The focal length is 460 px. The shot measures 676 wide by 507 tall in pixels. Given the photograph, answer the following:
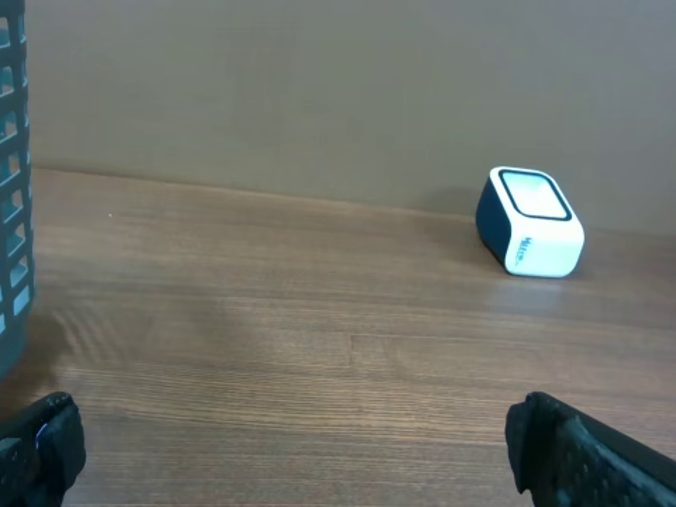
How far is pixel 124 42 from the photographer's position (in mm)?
507

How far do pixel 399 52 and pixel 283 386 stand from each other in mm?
414

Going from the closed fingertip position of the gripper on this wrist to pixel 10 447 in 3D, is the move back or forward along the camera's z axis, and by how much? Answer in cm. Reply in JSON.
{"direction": "back", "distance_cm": 2.6}

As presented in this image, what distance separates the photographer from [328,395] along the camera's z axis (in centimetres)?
33.0

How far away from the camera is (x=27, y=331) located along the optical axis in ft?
1.069

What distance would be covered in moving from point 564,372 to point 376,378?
17.0 cm

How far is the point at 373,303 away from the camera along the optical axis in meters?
0.439

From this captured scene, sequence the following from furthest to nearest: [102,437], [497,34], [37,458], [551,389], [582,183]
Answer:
[582,183], [497,34], [551,389], [102,437], [37,458]

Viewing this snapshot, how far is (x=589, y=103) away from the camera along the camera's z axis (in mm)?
605

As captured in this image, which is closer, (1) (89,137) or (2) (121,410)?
(2) (121,410)

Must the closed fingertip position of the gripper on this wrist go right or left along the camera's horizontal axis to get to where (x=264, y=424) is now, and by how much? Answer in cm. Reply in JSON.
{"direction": "left", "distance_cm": 4.1}

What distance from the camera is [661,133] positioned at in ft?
2.088

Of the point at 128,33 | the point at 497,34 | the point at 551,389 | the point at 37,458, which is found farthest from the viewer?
the point at 497,34

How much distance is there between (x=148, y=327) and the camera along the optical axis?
354mm

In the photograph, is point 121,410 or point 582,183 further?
point 582,183

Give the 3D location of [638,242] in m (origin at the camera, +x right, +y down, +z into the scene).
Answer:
(0.430, -0.015, 0.686)

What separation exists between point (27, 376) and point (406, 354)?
0.282m

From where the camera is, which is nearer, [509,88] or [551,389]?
[551,389]

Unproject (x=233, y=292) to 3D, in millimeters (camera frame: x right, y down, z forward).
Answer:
(-97, 36, 415)

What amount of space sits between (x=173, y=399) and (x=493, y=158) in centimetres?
51.1

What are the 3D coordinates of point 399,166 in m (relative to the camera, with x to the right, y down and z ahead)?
(0.081, -0.116, 0.621)

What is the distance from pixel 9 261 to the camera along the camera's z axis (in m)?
0.264

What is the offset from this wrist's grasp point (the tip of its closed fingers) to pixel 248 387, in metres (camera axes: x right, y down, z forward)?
(-0.056, 0.062, 0.226)

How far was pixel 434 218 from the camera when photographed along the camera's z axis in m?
0.637

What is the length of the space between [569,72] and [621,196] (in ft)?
0.689

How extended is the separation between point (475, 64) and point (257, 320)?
0.409 m

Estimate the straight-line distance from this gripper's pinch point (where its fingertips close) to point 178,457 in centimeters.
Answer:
21.0
